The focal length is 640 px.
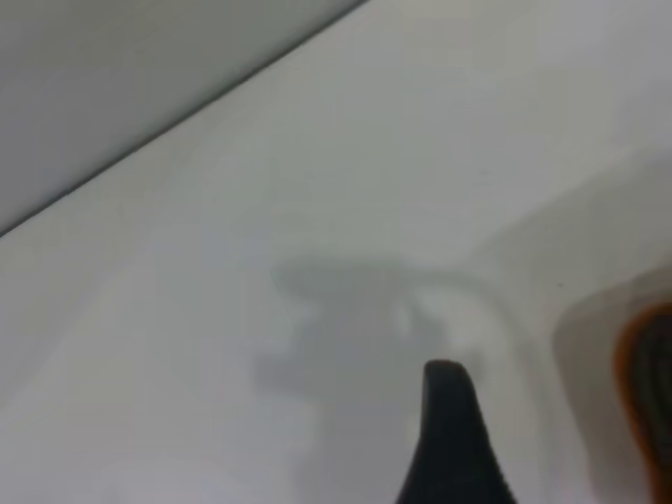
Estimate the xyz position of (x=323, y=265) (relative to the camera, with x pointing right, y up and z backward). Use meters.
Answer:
(-0.015, -0.004, -0.491)

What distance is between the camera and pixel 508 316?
0.479 metres

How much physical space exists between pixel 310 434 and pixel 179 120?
265 millimetres

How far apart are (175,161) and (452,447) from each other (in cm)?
44.8

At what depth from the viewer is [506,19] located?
0.492 metres

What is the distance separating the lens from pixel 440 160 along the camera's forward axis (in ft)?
1.605

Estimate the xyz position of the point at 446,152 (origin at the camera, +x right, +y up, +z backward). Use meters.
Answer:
(0.079, 0.081, -0.489)

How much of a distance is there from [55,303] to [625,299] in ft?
1.410

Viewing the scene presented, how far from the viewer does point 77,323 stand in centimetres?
50.1

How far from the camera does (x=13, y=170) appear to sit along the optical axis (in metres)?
0.467

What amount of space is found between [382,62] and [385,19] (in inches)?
1.33

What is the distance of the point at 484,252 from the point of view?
0.483m

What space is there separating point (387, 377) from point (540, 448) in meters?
0.121

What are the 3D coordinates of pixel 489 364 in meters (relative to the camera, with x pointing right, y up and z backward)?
(0.109, -0.078, -0.477)

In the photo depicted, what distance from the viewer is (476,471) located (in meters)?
0.088

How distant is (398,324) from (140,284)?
20.2 centimetres

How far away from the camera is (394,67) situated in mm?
496

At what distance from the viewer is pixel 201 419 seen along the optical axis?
49.0 cm
